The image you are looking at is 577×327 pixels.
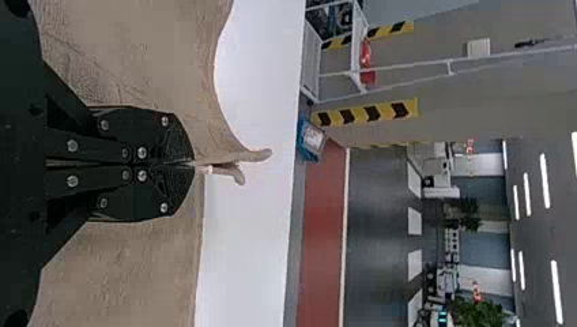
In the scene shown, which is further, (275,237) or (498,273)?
(498,273)

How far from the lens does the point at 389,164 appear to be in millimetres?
4944

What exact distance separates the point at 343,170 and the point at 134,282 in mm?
2917

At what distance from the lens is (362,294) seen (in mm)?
3444

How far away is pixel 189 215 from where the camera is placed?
0.291 metres

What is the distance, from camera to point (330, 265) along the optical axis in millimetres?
2710

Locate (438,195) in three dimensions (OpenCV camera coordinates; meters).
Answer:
(4.124, 0.940, 8.316)

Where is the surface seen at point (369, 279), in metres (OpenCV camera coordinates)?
(0.964, 1.482, 3.708)

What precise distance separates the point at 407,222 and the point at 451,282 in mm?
3541

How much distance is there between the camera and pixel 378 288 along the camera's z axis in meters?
4.047

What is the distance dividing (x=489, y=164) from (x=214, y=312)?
14261 mm

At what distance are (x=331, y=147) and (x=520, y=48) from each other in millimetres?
1556

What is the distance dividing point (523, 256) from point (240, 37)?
11.883 meters

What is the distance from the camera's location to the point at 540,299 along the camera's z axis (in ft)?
24.225

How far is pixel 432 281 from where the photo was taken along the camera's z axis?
8.337m

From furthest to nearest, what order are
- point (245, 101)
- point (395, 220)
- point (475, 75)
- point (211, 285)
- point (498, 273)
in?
1. point (498, 273)
2. point (395, 220)
3. point (475, 75)
4. point (245, 101)
5. point (211, 285)

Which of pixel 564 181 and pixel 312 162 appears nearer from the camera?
pixel 312 162

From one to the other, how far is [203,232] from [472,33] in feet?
7.153

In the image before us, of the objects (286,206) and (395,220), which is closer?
(286,206)

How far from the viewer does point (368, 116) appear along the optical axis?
2145 millimetres

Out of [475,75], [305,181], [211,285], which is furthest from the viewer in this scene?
[305,181]

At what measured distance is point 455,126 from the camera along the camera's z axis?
2.150 metres

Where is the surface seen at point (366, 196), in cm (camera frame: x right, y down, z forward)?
(93.7, 43.9, 375.3)
